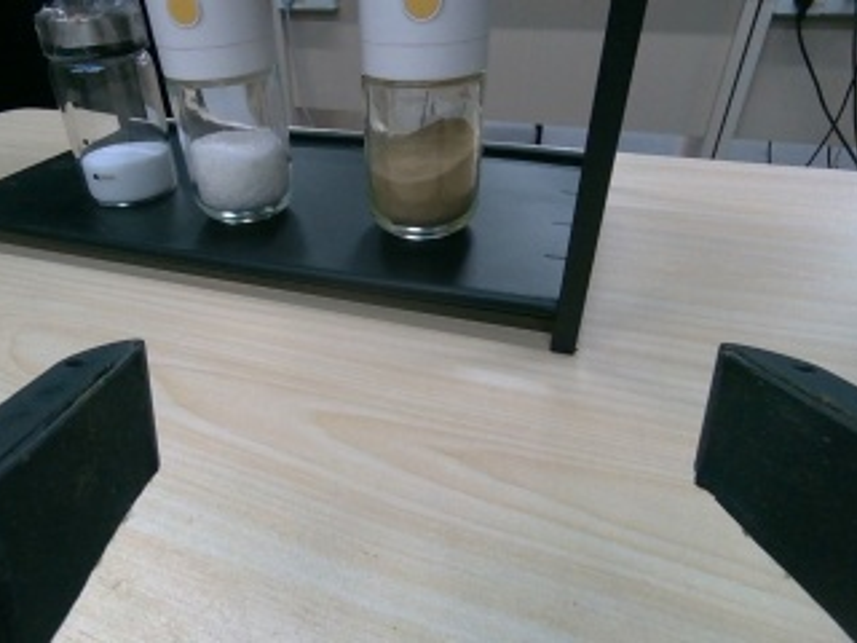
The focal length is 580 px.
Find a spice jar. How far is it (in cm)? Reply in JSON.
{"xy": [212, 33], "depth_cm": 27.0}
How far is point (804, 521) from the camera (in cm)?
6.9
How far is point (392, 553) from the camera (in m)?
0.170
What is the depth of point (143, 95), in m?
0.340
